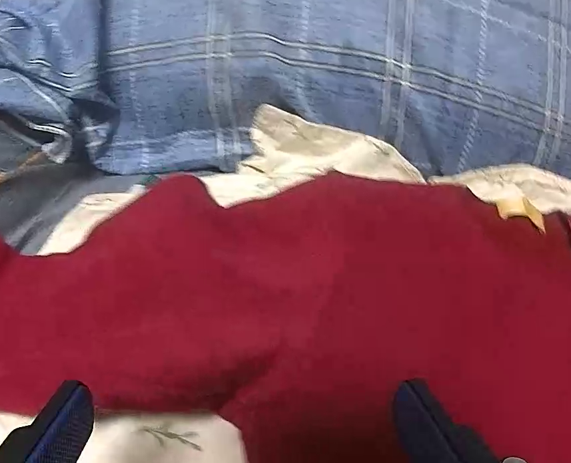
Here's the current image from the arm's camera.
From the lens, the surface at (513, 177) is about 0.317 m away.
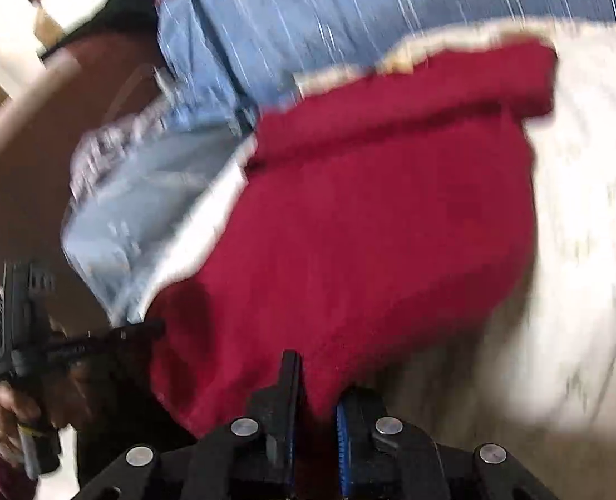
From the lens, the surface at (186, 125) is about 0.686 m away.
